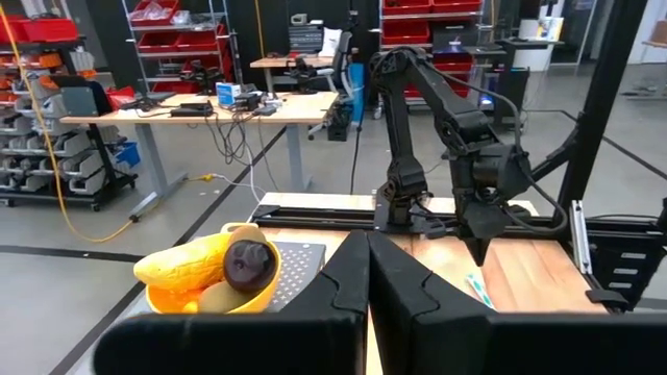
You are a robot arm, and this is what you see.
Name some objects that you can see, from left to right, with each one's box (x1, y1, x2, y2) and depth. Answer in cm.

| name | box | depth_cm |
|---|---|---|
| metal shelving rack | [0, 39, 137, 211] | 257.9 |
| red storage bin | [23, 19, 78, 43] | 221.5 |
| metal shelving rack | [122, 0, 243, 92] | 475.1 |
| yellow squash | [133, 233, 230, 291] | 38.4 |
| red storage bin | [138, 32, 180, 53] | 471.7 |
| yellow bowl | [146, 242, 281, 314] | 36.5 |
| red storage bin | [176, 25, 227, 52] | 456.7 |
| brown kiwi | [198, 281, 256, 314] | 35.5 |
| brown kiwi | [228, 226, 267, 246] | 39.5 |
| perforated metal plate | [267, 242, 325, 311] | 51.0 |
| black office chair | [308, 31, 354, 141] | 361.7 |
| red storage bin | [381, 20, 430, 45] | 418.2 |

